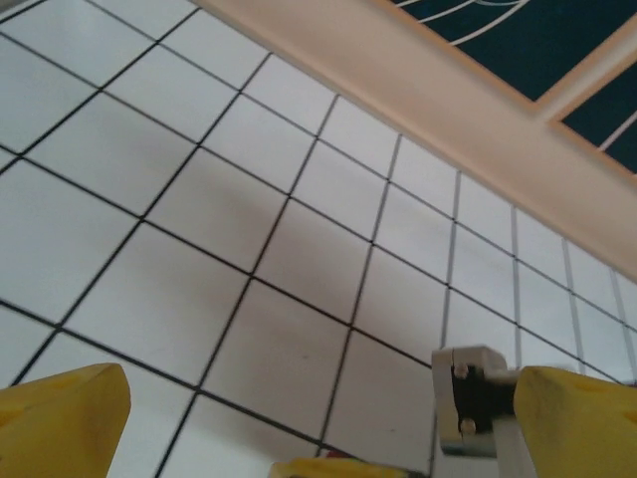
**Measure the straight-line distance from pixel (131,38) to pixel (480,234).
(A) 21.9 cm
(B) 46.1 cm
(C) 97.0 cm**
(B)

**Measure the straight-line distance from pixel (211,391) to pixel (335,392).
(A) 9.9 cm
(B) 19.4 cm**
(A)

**Measure the straight-line distance from pixel (150,21) to pixel (225,405).
(A) 41.1 cm
(B) 28.8 cm**
(A)

**Figure out whether pixel (131,38) or pixel (335,392) is nearer the camera.
(A) pixel (131,38)
(B) pixel (335,392)**
(B)

**How do pixel (150,21) and pixel (211,391) compare, which is closer to the camera?
(A) pixel (150,21)
(B) pixel (211,391)**
(B)

